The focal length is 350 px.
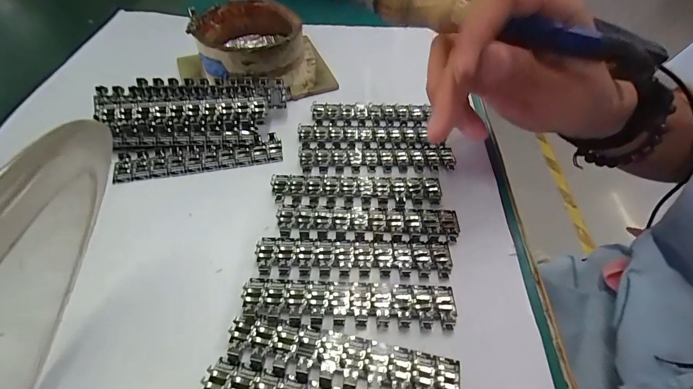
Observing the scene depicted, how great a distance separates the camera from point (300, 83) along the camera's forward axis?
0.29 metres

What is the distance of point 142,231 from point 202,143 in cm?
7.2

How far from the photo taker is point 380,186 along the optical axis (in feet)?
0.76

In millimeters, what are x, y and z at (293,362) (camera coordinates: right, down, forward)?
(-25, 80, 168)

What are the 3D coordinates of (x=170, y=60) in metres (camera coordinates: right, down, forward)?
(-0.218, -0.166, 0.437)

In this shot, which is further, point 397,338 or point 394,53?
point 394,53

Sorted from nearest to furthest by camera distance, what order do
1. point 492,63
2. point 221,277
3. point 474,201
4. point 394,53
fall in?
point 492,63 → point 221,277 → point 474,201 → point 394,53

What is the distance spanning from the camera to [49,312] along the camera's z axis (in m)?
0.14

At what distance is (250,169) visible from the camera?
0.25m

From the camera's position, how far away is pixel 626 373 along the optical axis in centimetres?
26.1

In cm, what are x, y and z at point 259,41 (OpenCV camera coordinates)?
(-8.0, -14.1, 32.3)

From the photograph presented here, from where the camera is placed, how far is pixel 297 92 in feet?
0.96

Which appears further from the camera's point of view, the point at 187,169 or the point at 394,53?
the point at 394,53

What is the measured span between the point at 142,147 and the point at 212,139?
1.86 inches

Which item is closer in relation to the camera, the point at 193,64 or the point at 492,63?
the point at 492,63

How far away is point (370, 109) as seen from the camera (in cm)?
27.9

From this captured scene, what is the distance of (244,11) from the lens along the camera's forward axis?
0.30 metres

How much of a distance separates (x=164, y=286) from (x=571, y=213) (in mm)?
1326

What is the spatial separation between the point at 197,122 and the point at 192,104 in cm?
1.4

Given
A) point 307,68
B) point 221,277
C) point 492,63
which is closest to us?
point 492,63

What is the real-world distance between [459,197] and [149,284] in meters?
0.20

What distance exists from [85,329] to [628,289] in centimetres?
38.6

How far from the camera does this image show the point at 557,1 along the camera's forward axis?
17.4 centimetres
